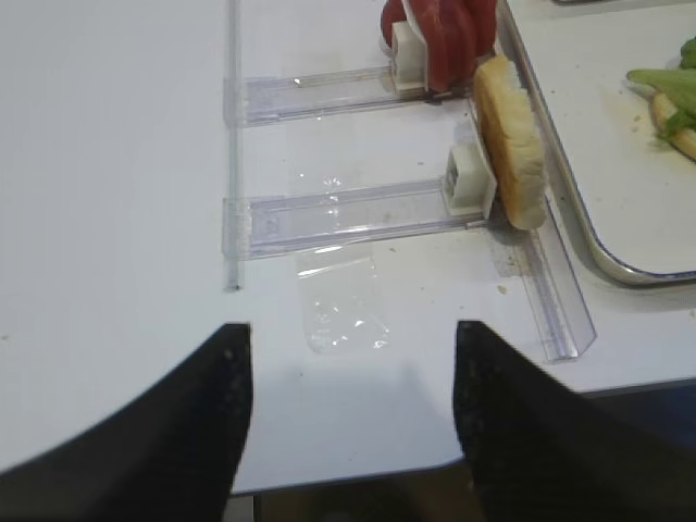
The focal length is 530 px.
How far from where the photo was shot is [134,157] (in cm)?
35.2

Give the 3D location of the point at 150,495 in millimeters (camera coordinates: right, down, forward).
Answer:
(-23, 31, 63)

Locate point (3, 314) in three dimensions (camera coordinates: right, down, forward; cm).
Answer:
(-19.4, 4.4, 30.2)

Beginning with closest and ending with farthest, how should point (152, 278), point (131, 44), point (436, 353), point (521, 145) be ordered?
point (521, 145), point (436, 353), point (152, 278), point (131, 44)

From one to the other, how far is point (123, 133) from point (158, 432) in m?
0.331

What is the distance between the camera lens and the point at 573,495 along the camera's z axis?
62 mm

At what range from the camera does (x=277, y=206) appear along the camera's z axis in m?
0.327

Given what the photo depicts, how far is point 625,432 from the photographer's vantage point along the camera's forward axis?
0.073 meters

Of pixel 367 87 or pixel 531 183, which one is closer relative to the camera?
pixel 531 183

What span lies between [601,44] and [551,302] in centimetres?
20.3

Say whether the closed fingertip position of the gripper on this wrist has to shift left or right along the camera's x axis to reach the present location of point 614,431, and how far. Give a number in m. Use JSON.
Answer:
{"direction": "right", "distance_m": 0.035}

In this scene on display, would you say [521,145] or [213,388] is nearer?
[213,388]

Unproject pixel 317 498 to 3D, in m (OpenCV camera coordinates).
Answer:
(-0.015, 0.126, 0.257)

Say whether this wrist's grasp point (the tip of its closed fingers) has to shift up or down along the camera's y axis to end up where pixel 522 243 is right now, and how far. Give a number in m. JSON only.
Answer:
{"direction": "up", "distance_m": 0.024}

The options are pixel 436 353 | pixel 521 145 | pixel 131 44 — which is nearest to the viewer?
pixel 521 145

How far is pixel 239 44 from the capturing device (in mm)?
402

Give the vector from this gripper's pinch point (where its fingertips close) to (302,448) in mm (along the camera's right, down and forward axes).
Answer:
(-23, 74, 135)

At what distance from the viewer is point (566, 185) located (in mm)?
320

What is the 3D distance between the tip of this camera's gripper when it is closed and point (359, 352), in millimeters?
160

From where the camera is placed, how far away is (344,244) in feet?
1.020

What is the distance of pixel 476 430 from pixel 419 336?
0.179 metres

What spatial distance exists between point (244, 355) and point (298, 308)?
7.14 inches

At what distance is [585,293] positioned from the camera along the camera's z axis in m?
0.288

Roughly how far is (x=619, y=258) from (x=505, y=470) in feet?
0.794

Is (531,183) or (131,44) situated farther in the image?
(131,44)

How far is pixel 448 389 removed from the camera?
26.6cm

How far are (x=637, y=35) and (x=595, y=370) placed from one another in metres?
0.248
